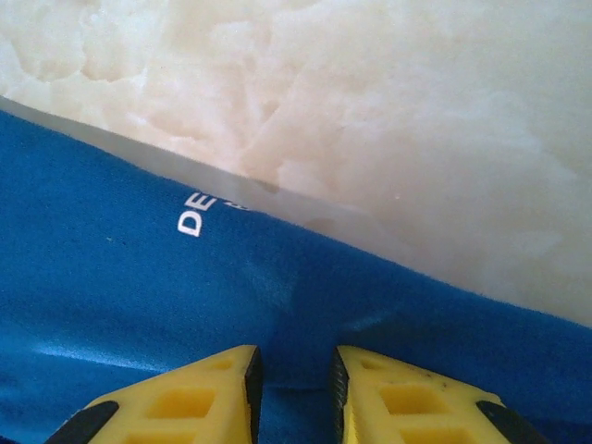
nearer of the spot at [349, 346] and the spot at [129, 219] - The spot at [349, 346].
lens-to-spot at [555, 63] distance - 74 mm.
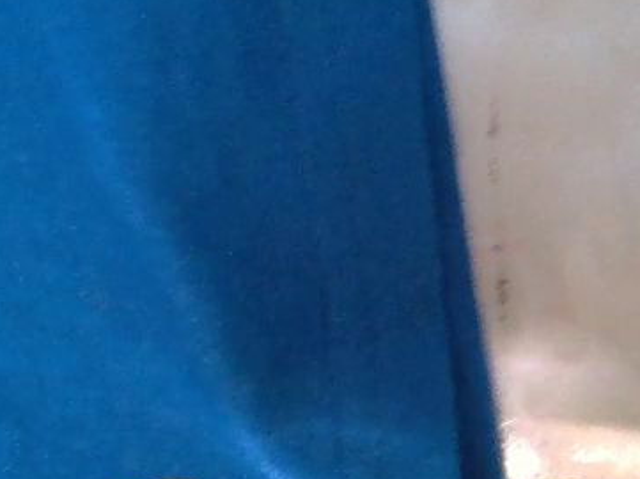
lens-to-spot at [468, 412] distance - 107 mm.
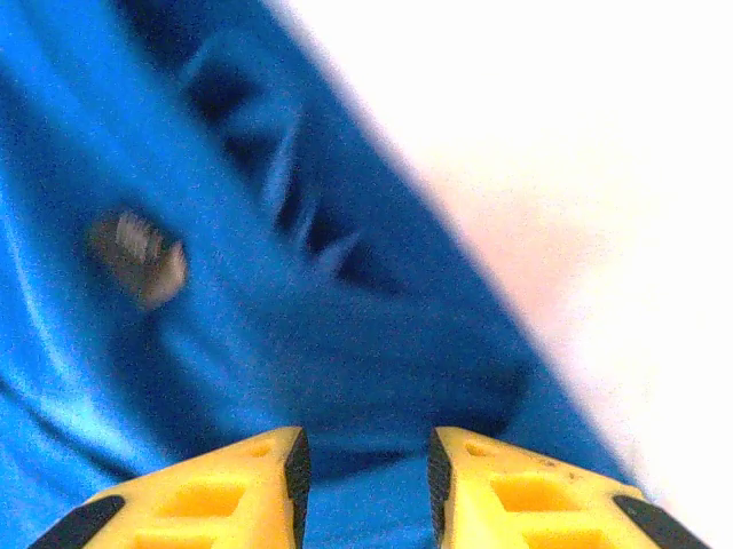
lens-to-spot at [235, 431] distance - 116 mm.
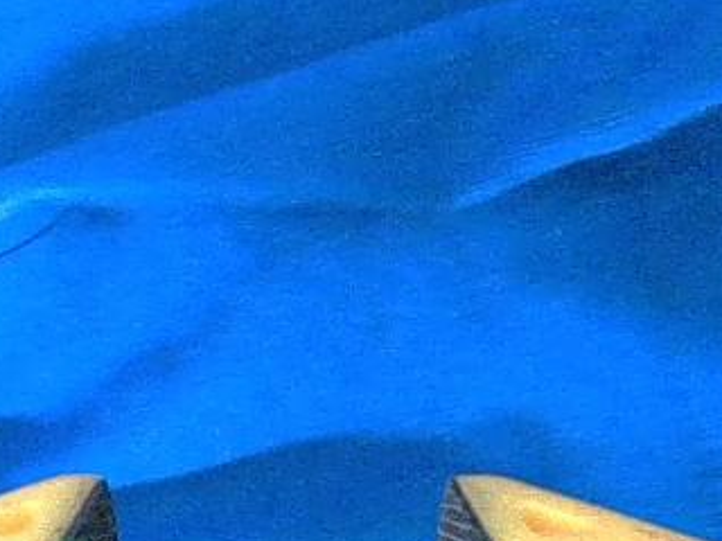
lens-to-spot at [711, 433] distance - 125 mm.
